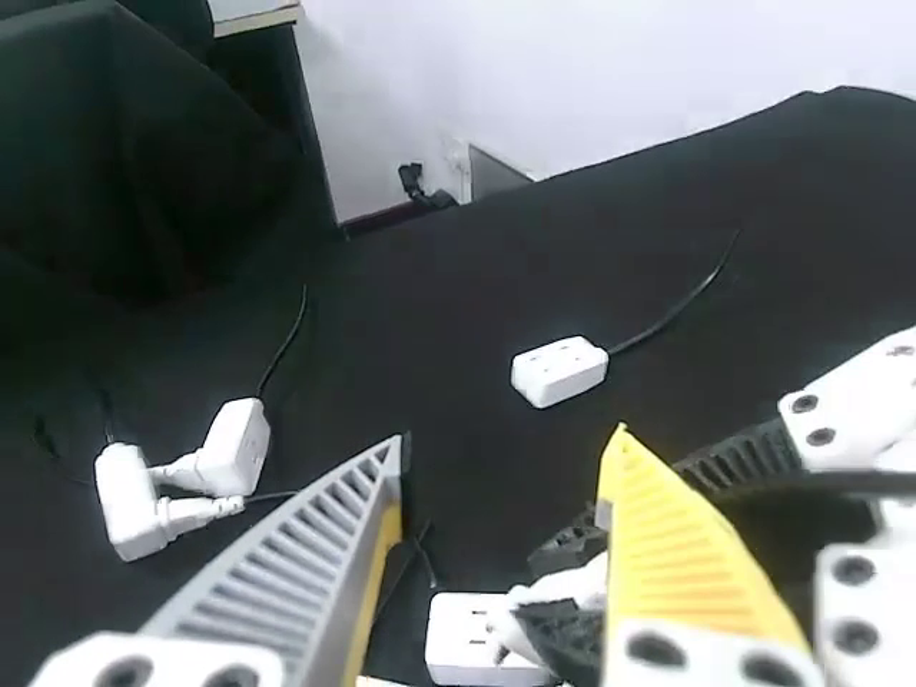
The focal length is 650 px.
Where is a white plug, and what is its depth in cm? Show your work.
Location: (564, 368)
Opposite edges: (514, 387), (607, 354)
Apparent size = √((607 − 514)² + (387 − 354)²) = 99 px
Real size ≈ 5.5 cm
Depth = focal length × real size ÷ apparent size = 650 × 5.5 ÷ 99 = 36.1 cm
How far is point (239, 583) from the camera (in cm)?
8.7
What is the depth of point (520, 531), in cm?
30.5
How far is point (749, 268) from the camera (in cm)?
43.4
